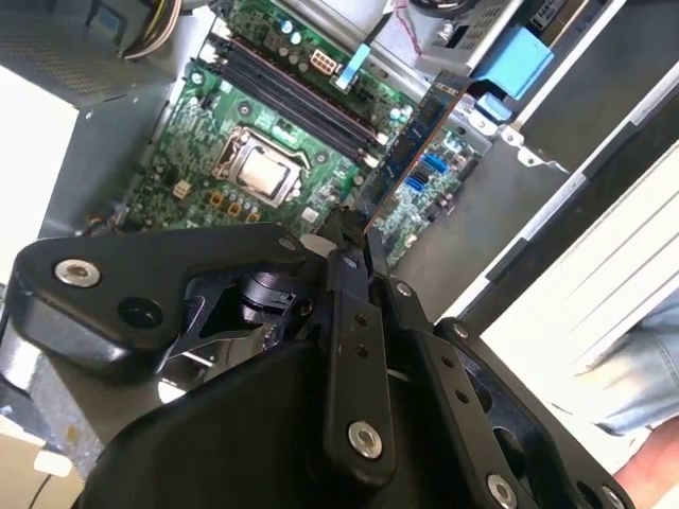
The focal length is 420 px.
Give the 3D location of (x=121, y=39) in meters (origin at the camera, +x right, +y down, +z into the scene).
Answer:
(-0.173, -0.170, 0.331)

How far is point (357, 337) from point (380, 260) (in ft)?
0.185

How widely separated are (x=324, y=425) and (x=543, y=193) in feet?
0.834

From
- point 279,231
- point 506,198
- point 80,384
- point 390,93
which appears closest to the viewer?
point 80,384

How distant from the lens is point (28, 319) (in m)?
0.064

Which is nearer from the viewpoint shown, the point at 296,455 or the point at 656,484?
the point at 296,455

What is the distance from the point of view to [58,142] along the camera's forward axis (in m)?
0.219

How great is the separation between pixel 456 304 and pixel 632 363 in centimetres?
67.4

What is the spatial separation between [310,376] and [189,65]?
335 millimetres

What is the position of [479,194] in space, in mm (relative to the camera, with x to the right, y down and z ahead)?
(117, -49, 349)

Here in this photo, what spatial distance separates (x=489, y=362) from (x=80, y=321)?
0.091 metres

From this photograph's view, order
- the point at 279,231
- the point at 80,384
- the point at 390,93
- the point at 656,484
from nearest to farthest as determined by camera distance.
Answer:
the point at 80,384
the point at 279,231
the point at 390,93
the point at 656,484

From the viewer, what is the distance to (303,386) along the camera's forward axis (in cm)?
7.7

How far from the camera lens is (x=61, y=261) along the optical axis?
0.226 feet

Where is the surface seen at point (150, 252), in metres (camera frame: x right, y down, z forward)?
(-0.037, 0.000, 0.081)

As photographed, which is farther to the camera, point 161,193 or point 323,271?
point 161,193

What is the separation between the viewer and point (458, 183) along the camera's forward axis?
0.381 meters

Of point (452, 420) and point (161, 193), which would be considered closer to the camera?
point (452, 420)

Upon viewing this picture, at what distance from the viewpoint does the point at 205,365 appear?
0.304 meters

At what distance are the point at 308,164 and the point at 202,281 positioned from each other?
0.295 meters

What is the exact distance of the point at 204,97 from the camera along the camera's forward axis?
0.344 meters

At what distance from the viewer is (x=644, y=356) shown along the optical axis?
73.7 centimetres

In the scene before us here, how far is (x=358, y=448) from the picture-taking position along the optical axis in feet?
0.202
